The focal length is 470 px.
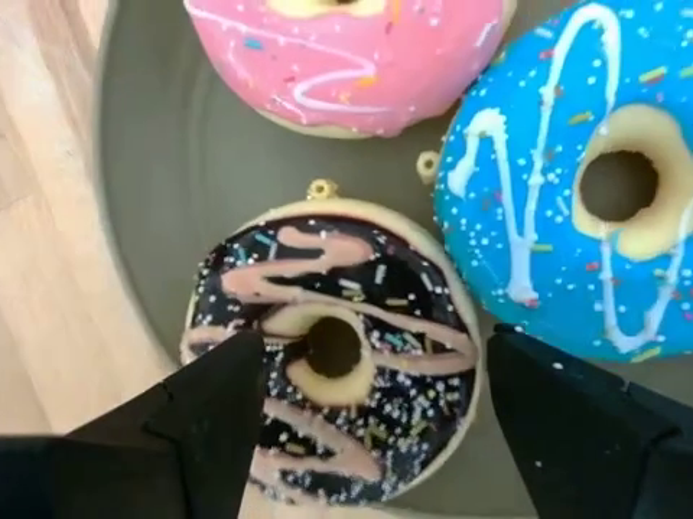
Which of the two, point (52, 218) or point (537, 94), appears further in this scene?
point (52, 218)

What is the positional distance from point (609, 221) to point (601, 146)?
0.024 metres

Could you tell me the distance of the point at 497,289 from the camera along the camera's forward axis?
0.110 meters

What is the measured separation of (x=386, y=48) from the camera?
10.4 centimetres

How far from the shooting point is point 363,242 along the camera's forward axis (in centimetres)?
11.4

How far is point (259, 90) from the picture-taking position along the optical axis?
0.378 feet

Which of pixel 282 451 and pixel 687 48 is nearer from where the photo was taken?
pixel 687 48

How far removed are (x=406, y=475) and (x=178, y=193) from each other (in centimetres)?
10.5

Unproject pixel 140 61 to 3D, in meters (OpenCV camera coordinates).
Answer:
(-0.062, -0.059, 0.137)

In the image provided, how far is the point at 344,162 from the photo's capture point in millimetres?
139

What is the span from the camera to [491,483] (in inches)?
5.28

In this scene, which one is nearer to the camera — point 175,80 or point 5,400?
point 175,80

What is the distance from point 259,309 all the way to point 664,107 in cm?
9.9

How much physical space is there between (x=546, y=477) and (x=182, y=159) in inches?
5.01

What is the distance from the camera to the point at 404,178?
0.137 metres

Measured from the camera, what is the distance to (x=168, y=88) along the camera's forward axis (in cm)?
14.1

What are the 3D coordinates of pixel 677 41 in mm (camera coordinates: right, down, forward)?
(65, -43, 93)

